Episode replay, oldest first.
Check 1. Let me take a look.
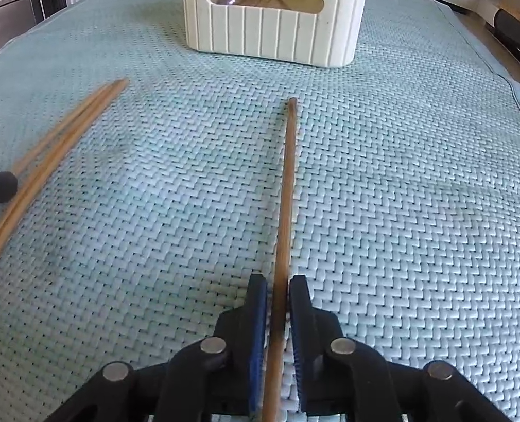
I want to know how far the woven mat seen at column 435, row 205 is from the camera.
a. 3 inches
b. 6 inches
b. 6 inches
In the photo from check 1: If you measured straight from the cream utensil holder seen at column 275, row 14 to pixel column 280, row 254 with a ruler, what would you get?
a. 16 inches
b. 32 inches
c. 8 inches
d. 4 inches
c. 8 inches
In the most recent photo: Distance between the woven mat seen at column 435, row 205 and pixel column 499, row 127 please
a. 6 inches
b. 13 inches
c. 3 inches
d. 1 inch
a. 6 inches
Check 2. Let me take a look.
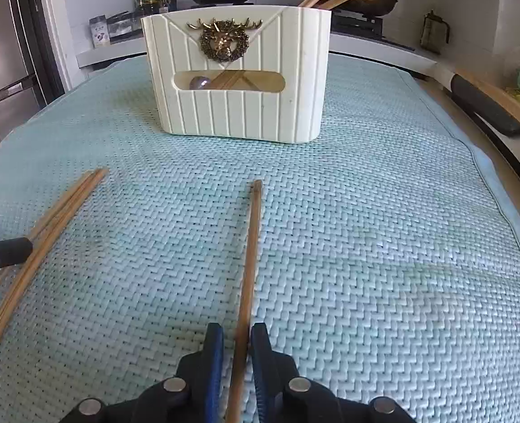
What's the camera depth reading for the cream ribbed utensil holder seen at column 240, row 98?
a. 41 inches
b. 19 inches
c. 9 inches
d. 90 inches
c. 9 inches
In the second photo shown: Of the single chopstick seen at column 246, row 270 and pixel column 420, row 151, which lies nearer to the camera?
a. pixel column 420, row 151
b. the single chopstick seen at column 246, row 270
b. the single chopstick seen at column 246, row 270
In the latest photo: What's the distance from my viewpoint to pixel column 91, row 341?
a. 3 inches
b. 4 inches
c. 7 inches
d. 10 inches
b. 4 inches
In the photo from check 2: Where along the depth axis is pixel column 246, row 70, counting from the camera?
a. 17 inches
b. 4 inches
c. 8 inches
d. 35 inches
c. 8 inches
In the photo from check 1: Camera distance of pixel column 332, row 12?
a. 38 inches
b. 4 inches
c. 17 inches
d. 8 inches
d. 8 inches
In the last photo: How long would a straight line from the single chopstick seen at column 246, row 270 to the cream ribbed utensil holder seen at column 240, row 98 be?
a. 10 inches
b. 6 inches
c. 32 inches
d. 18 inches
b. 6 inches
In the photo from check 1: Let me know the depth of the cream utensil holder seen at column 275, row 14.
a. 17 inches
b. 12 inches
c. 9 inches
c. 9 inches
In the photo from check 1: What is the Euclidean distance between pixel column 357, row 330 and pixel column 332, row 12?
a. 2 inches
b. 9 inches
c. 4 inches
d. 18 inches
b. 9 inches
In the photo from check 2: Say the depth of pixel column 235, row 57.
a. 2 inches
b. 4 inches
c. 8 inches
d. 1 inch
c. 8 inches
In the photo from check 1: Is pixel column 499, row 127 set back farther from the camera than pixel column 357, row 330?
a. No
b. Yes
b. Yes
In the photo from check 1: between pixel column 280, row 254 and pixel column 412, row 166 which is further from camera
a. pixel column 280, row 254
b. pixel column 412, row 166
b. pixel column 412, row 166
